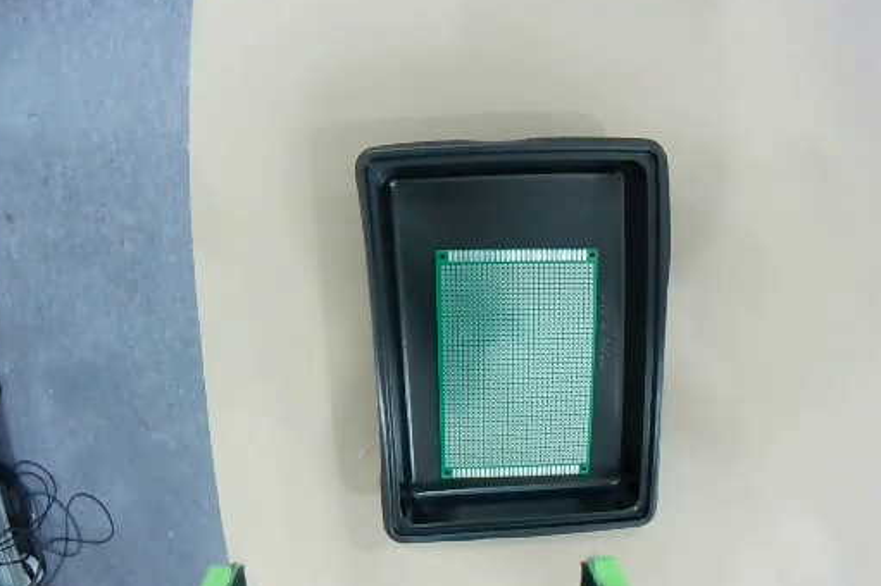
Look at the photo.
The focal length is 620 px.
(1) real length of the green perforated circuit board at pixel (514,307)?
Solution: About 0.119 m.
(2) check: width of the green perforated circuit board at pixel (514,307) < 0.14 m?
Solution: Yes.
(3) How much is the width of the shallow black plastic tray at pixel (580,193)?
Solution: Approximately 0.134 m.
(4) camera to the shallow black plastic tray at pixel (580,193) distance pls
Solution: Maybe 0.284 m.
